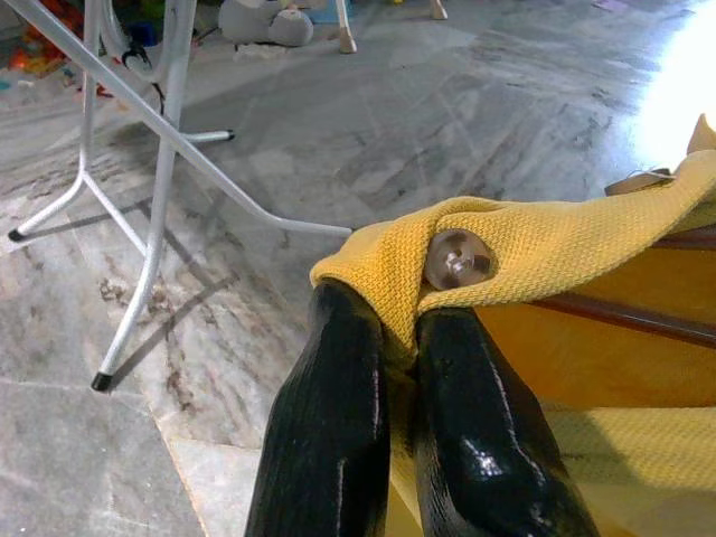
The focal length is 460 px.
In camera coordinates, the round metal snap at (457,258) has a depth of 8.0cm.
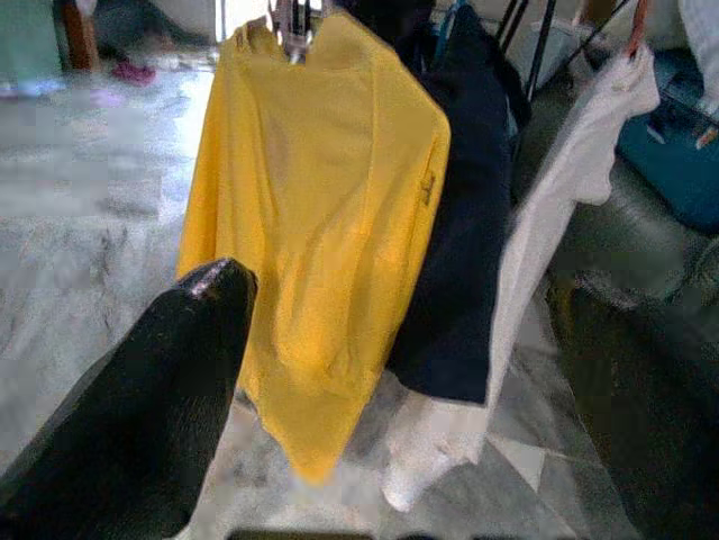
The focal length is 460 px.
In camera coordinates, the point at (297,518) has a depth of 79.2cm.
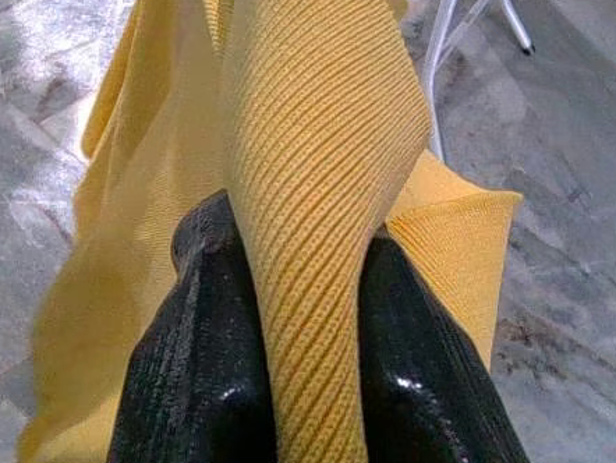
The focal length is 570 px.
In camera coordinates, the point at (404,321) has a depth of 6.1cm.
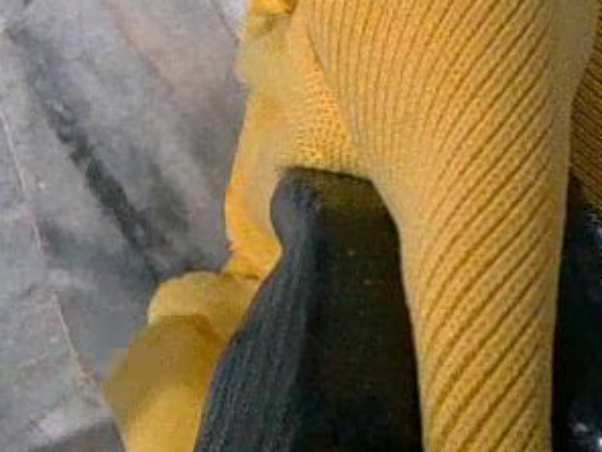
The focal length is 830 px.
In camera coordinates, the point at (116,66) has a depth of 66.5cm.
